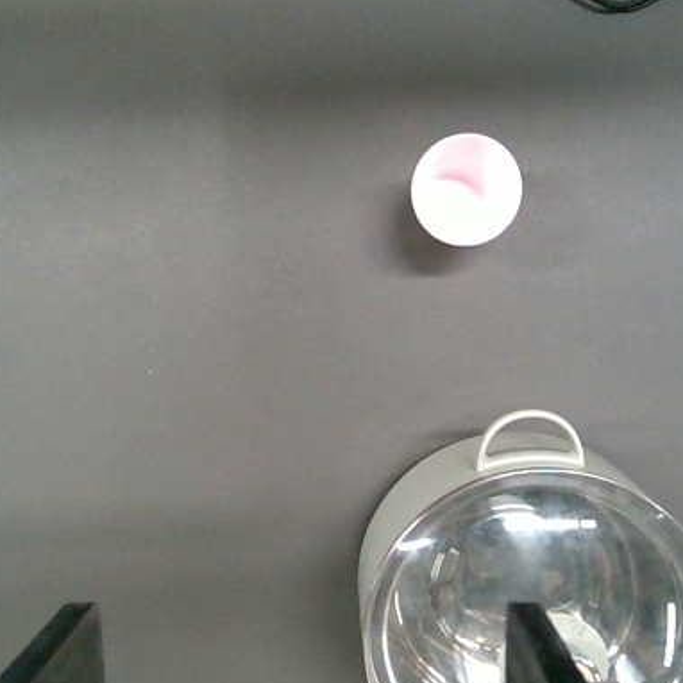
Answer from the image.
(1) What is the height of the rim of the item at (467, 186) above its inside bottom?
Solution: 7 centimetres
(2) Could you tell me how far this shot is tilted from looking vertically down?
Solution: 2 deg
